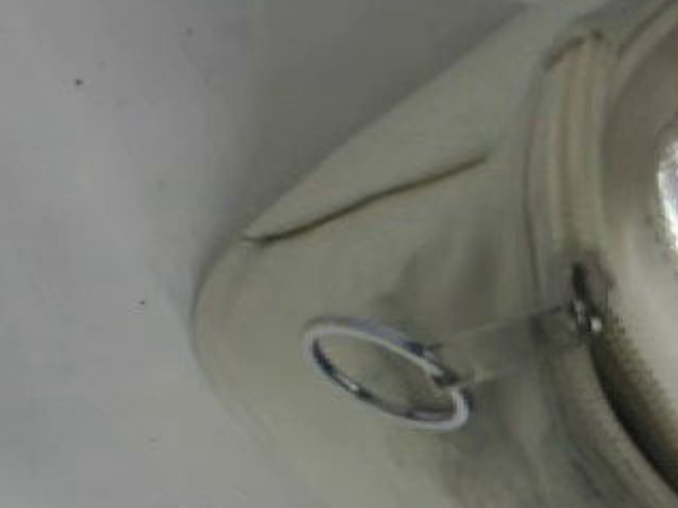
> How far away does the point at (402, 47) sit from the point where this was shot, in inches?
Roughly 13.3 inches.
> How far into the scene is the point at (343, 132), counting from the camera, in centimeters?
Roughly 32.1 centimeters.
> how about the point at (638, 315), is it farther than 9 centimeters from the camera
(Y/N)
Y.
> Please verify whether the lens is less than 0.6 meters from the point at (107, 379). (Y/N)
Y.
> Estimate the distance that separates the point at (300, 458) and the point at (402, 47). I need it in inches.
Roughly 5.4 inches.
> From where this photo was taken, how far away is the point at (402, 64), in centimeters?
Roughly 33.7 centimeters.
